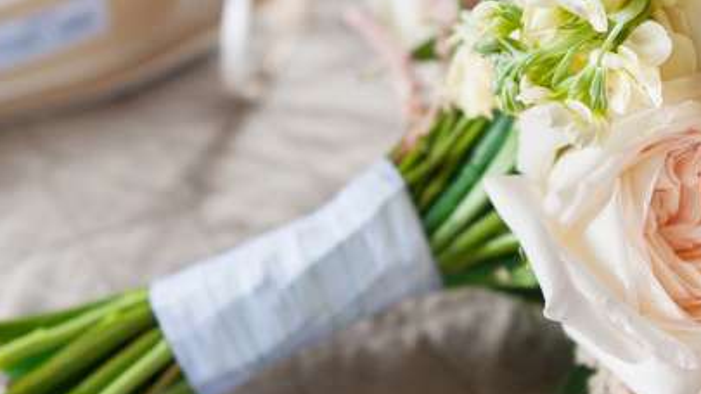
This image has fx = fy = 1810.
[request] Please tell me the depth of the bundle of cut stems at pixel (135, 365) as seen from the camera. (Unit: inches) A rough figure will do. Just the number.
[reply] 23
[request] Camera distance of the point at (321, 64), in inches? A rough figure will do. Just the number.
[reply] 29
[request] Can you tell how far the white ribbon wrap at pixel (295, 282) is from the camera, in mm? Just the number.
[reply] 575
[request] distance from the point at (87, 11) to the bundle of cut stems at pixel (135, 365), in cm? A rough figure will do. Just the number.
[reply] 22
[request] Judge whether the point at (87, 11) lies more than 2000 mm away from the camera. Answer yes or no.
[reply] No
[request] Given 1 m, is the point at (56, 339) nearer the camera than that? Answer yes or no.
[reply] Yes
